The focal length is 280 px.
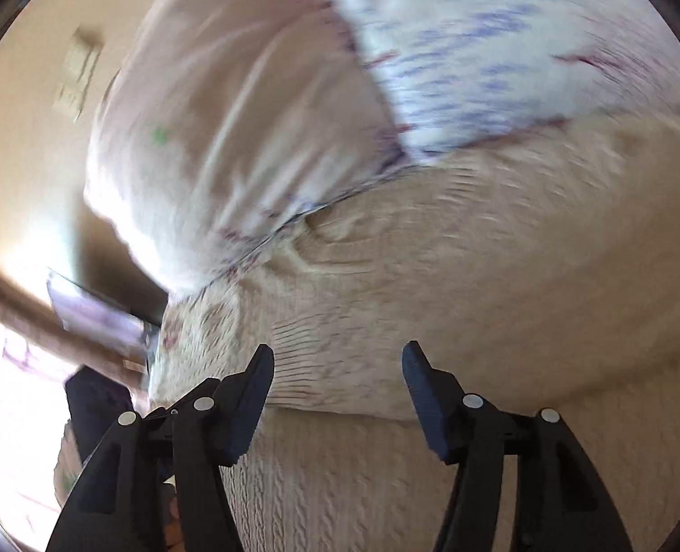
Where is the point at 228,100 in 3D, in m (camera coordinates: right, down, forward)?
(-0.099, -0.157, 0.197)

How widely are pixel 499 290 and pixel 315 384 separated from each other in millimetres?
146

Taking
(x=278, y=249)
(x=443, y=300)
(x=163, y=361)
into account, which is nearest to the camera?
(x=443, y=300)

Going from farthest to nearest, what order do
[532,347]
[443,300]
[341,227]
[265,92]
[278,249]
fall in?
[278,249] → [341,227] → [265,92] → [443,300] → [532,347]

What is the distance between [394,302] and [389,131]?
15.6cm

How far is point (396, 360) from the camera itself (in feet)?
0.553

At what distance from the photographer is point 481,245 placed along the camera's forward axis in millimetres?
162

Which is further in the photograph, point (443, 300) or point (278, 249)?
point (278, 249)

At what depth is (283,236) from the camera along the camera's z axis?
34.1 cm

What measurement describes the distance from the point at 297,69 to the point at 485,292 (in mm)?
226

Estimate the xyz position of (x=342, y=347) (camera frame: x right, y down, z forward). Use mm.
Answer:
(2, 53, 200)

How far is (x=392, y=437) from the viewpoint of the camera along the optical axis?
144 millimetres

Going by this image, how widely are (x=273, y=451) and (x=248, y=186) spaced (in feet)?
0.817

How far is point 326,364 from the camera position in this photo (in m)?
0.203

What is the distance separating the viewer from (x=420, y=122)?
191 millimetres

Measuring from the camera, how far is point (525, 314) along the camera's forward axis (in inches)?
4.95

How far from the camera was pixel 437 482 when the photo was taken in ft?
0.369

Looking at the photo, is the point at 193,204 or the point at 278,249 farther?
the point at 278,249

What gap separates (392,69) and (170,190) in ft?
0.816

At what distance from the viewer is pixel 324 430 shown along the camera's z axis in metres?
0.176

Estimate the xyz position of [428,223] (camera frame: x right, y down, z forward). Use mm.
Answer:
(67, -40, 199)

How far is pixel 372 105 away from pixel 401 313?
0.179 m

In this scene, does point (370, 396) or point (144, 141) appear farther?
point (144, 141)
